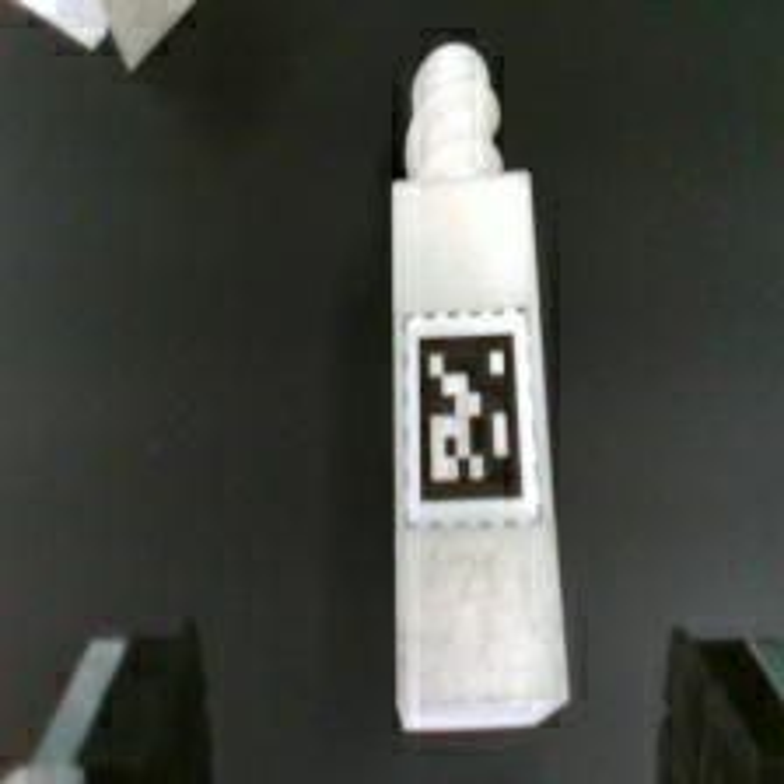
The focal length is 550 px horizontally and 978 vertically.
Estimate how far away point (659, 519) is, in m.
0.136
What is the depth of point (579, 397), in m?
0.143
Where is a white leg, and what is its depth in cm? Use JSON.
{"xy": [467, 246], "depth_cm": 11.6}
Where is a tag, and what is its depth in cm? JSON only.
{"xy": [470, 414], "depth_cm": 10.5}
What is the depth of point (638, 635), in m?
0.130
